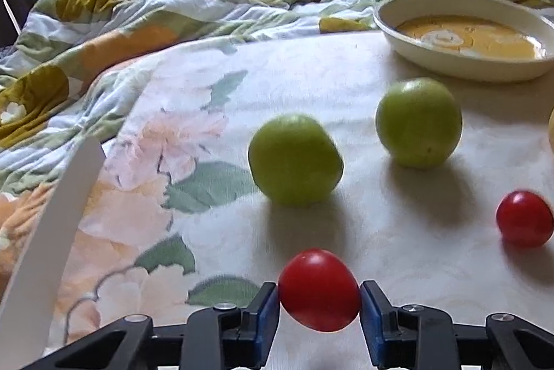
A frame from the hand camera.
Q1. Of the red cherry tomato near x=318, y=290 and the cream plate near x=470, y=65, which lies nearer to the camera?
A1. the red cherry tomato

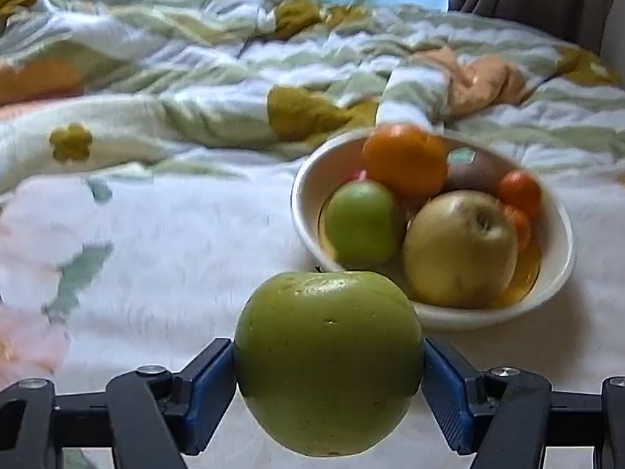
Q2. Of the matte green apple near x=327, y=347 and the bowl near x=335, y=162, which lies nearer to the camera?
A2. the matte green apple

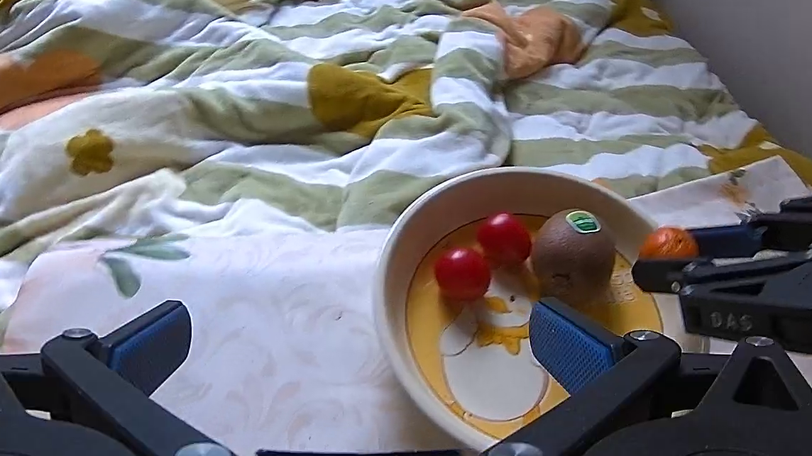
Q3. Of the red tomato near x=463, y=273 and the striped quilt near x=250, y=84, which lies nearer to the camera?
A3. the red tomato

